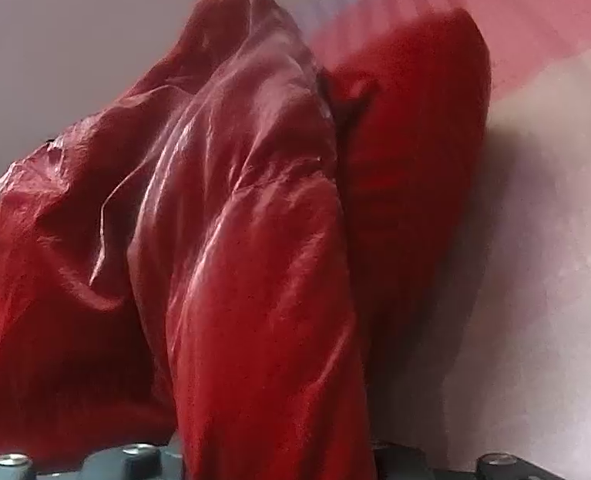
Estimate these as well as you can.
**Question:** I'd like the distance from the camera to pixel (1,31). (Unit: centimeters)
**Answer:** 68.4

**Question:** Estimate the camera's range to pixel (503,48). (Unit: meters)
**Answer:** 0.272

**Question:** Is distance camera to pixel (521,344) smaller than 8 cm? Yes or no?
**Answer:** no

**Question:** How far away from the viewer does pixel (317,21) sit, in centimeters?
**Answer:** 55.3

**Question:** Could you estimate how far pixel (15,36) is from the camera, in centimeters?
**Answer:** 68.8

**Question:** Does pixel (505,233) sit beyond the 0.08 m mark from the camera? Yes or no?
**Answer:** yes

